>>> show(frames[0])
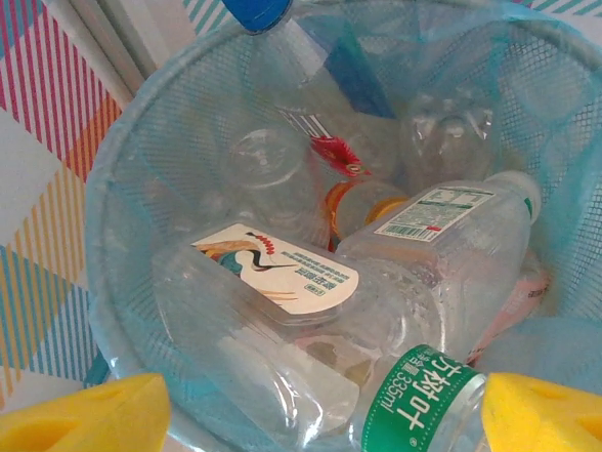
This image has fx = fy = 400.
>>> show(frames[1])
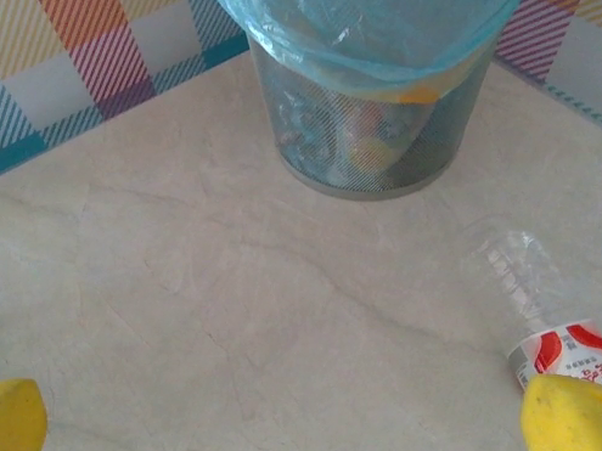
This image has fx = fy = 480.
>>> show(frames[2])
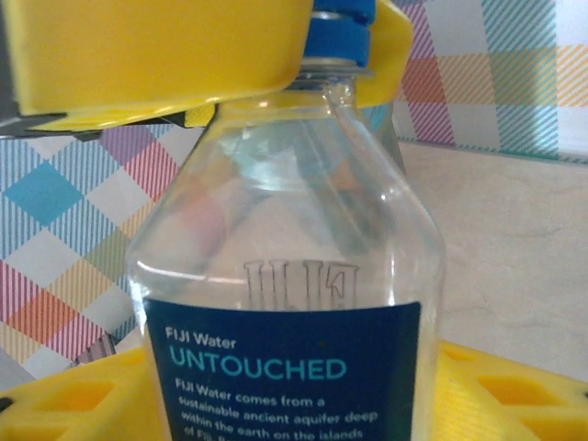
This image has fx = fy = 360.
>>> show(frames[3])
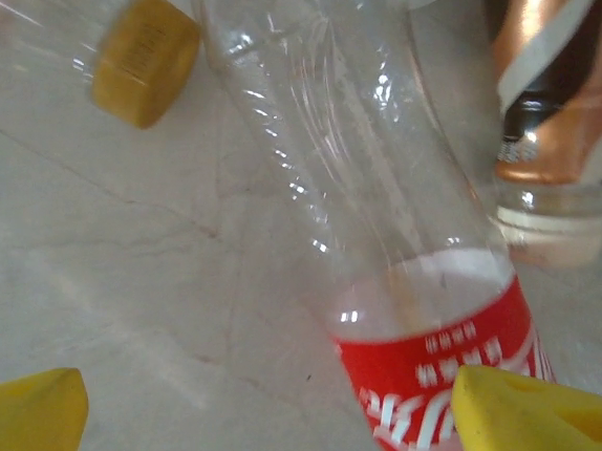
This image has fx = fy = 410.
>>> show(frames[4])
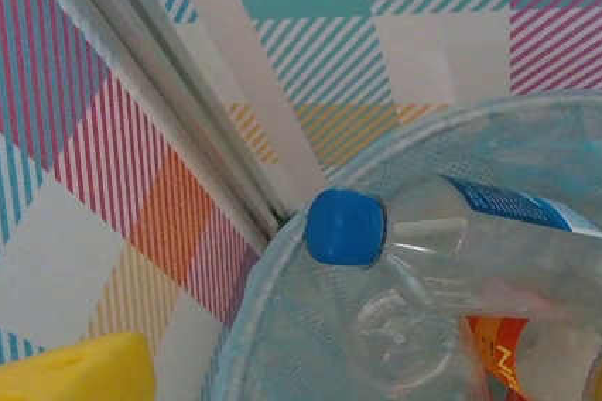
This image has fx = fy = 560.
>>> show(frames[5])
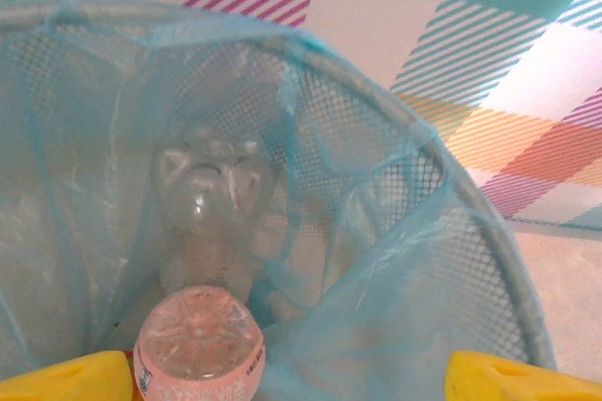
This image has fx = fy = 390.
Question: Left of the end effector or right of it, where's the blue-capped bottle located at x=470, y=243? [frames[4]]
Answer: Right, judging by the image.

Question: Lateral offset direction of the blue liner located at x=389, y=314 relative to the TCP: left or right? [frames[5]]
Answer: My answer: right.

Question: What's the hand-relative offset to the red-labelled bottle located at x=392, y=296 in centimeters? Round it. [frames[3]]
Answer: Head 4 cm right, 0 cm up and 3 cm forward.

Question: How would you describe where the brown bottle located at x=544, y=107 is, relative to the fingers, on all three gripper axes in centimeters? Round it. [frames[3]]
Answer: Go 8 cm right, 5 cm up and 6 cm forward.

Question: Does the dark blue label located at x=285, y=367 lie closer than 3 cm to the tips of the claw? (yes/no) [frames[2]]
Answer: no

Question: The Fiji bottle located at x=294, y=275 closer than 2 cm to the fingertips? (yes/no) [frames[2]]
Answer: no

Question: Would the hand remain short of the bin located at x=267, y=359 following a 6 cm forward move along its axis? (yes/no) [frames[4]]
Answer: yes

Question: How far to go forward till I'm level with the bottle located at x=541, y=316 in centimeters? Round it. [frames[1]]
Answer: Approximately 26 cm.

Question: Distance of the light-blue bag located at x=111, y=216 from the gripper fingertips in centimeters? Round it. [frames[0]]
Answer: Distance is 15 cm.

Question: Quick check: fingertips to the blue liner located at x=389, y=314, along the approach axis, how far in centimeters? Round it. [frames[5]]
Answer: Roughly 8 cm ahead of the tips.

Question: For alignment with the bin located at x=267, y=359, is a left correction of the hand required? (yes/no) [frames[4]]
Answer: yes

